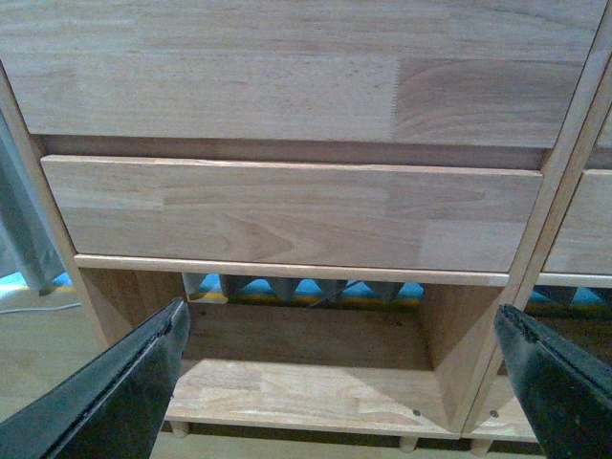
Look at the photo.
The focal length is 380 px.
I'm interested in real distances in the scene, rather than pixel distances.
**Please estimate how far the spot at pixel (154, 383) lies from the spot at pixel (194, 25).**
Around 34.3 centimetres, point to point.

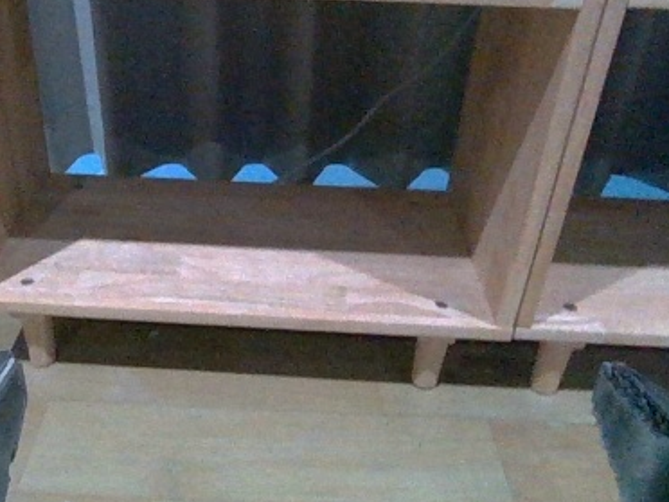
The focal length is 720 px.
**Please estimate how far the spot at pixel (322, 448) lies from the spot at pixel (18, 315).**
Around 40.8 centimetres, point to point.

